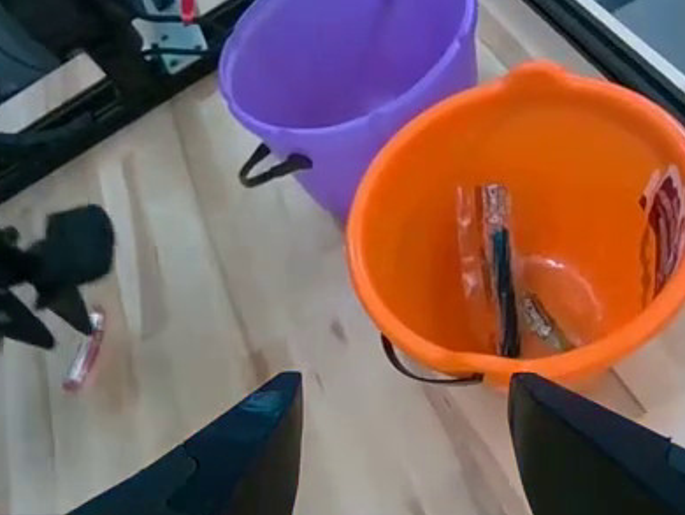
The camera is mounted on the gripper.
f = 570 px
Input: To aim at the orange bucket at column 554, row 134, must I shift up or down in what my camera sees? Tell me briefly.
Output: Needs to go up.
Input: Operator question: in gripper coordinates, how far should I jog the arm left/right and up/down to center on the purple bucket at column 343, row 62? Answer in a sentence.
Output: It's 3.0 cm to the left and 7.8 cm up in the gripper's frame.
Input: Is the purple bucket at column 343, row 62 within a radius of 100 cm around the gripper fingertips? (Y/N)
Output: Y.
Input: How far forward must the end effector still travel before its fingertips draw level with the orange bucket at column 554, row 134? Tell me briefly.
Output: Something like 23.0 cm.
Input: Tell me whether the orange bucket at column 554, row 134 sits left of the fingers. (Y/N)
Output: N.
